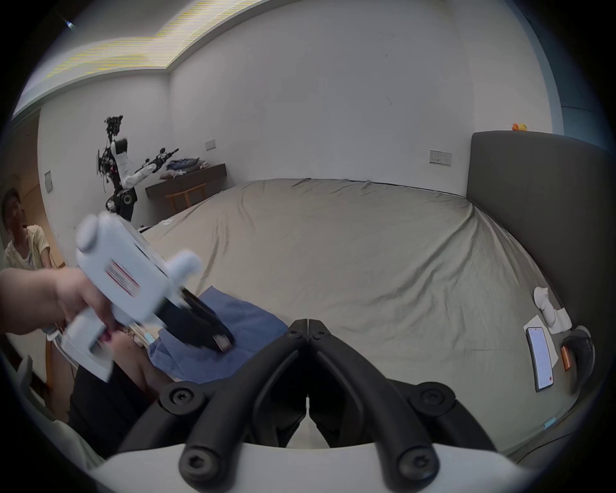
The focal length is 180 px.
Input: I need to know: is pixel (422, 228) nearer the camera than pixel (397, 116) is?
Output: yes
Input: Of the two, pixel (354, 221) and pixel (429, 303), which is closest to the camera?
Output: Looks like pixel (429, 303).
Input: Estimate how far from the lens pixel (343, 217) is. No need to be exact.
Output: Its depth is about 73 centimetres.
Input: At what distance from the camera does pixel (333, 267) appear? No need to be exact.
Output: Its depth is about 46 centimetres.
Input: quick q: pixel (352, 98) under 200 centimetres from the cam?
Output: yes
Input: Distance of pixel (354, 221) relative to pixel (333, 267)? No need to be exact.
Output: Just about 31 centimetres.
